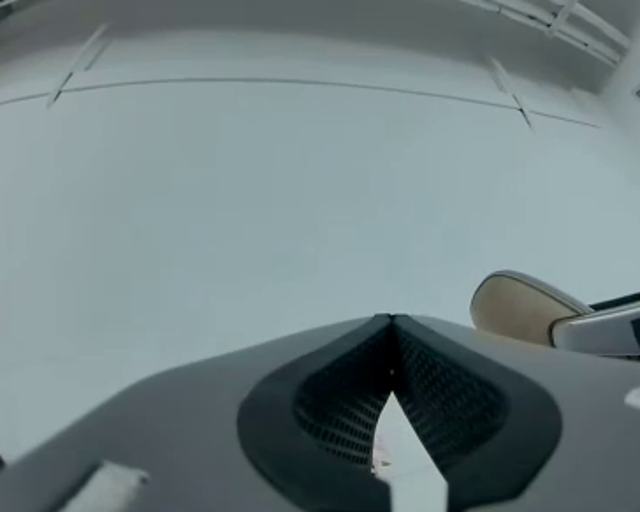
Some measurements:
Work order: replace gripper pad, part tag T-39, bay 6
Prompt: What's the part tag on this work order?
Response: T-39

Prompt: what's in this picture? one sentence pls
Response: A wide-angle view over a plain pale surface, with a grey and black ridged gripper at the bottom and a tan, rounded object at the right.

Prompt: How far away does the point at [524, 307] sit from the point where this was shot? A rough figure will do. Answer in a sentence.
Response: Seen from the camera, the point at [524, 307] lies at a depth of 0.19 m.

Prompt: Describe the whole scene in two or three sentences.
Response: The camera looks past a grey gripper body with black, textured jaws toward a large, mostly empty pale surface. A thin dark line curves across the upper part, and white bars show in the top right corner. On the right, a tan rounded item sits next to something light grey and black.

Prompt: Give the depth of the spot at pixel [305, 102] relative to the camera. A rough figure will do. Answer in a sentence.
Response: The camera sees the spot at pixel [305, 102] at a depth of 0.92 m.

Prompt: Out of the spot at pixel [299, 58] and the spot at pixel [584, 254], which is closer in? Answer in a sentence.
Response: Between the spot at pixel [299, 58] and the spot at pixel [584, 254], the lens is nearest to the spot at pixel [584, 254].

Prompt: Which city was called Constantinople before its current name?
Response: Istanbul was formerly called Constantinople.

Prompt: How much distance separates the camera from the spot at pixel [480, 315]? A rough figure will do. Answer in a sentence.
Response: The z-distance from the camera to the spot at pixel [480, 315] is 0.23 m.

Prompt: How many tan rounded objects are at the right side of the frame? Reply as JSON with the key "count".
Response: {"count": 1}

